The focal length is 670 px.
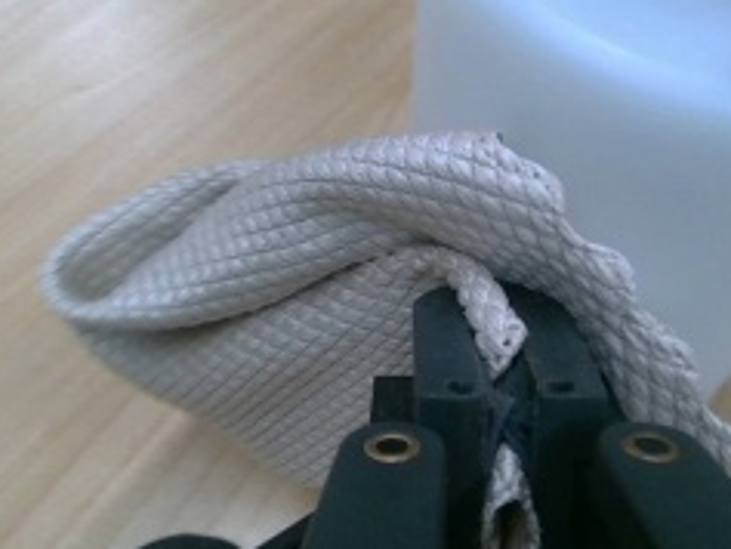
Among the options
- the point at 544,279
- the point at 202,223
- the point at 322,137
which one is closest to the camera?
the point at 544,279

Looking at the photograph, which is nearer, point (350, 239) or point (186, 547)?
point (186, 547)

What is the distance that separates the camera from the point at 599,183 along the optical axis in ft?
0.27

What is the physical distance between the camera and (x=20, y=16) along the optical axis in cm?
26.9

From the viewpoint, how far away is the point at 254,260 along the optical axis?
10.1 cm

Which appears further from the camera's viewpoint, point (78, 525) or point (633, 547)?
point (78, 525)

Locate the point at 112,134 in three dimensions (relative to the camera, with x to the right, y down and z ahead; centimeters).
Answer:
(-8.5, -4.7, 23.5)

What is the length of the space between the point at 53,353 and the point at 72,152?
7.5 centimetres

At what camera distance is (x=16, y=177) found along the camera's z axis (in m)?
0.23

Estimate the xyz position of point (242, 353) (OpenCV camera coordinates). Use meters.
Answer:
(-0.021, 0.013, 0.115)

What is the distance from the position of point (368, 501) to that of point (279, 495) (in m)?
0.11

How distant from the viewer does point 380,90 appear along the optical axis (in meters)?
0.24

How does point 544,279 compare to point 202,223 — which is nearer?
point 544,279

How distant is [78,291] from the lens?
4.84 inches

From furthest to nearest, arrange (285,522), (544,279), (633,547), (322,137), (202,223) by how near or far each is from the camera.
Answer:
(322,137)
(285,522)
(202,223)
(544,279)
(633,547)

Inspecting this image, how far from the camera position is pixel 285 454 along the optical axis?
136 millimetres

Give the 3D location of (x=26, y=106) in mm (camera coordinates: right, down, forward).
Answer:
(-117, -58, 243)

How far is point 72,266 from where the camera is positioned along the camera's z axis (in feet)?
0.40

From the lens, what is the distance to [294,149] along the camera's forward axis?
230 millimetres

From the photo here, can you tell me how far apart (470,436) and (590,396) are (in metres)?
0.01

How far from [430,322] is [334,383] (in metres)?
0.03

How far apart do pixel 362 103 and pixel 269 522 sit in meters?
0.15

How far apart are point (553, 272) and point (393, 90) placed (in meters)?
0.17
